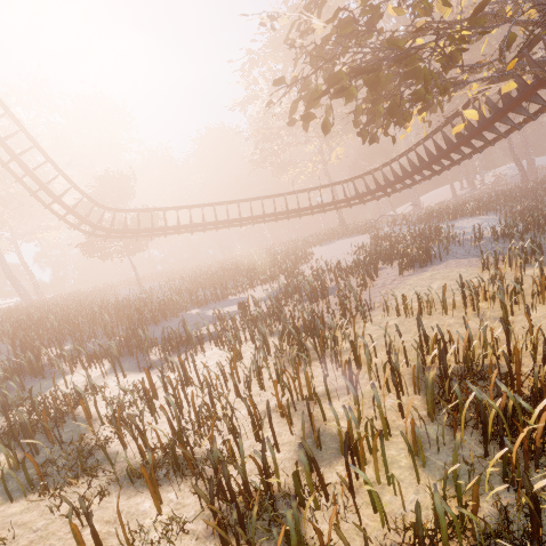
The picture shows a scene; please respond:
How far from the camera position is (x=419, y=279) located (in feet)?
54.4

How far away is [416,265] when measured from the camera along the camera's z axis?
64.1 feet

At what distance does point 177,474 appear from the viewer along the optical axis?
22.8 ft

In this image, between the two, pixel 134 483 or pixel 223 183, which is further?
pixel 223 183

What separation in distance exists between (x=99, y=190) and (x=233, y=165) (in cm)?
4893

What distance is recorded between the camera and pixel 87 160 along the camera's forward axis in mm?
59572

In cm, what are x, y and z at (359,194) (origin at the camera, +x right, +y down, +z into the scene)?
(632, -552, 2685)

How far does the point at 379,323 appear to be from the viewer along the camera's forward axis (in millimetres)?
12412

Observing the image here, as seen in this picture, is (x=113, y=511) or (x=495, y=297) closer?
(x=113, y=511)

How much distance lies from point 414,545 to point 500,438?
2.12 meters

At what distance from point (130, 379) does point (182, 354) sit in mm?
2095

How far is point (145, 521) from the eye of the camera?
5.93 meters

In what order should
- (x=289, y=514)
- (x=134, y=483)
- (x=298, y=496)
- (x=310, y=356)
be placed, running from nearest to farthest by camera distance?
(x=289, y=514) → (x=298, y=496) → (x=134, y=483) → (x=310, y=356)

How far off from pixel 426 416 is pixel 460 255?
15.0m

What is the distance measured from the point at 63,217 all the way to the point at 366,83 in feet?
65.0

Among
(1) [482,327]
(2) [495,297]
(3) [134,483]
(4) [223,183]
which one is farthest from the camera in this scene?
(4) [223,183]

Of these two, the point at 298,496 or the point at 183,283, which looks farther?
the point at 183,283

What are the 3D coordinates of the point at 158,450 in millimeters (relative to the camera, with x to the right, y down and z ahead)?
(-2550, 3999, 7953)

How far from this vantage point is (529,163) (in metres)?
56.6

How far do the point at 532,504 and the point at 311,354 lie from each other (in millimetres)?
7745

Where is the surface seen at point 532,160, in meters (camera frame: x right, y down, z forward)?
(40.23, -17.09, 56.36)

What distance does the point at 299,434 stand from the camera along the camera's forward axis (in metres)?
7.27

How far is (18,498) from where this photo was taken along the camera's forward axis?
736cm
